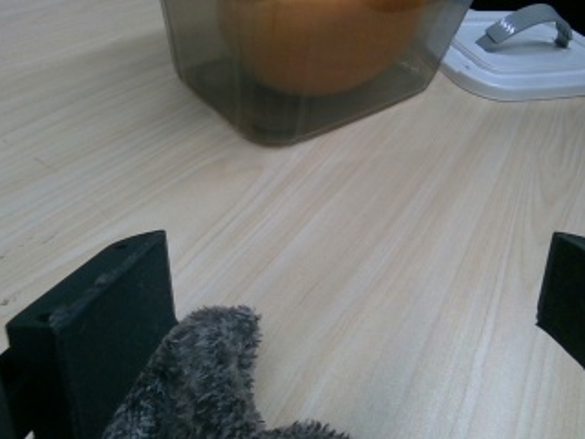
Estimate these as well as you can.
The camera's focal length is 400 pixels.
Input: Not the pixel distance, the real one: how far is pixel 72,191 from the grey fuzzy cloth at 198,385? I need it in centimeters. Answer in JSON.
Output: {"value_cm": 15.6}
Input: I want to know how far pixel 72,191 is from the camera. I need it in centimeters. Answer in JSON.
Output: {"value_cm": 21.9}
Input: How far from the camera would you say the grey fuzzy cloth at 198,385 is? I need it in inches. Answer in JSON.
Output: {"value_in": 4.2}
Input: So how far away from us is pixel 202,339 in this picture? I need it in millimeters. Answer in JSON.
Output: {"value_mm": 127}
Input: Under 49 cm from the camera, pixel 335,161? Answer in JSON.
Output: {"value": true}
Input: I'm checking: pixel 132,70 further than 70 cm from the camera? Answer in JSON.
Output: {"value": false}
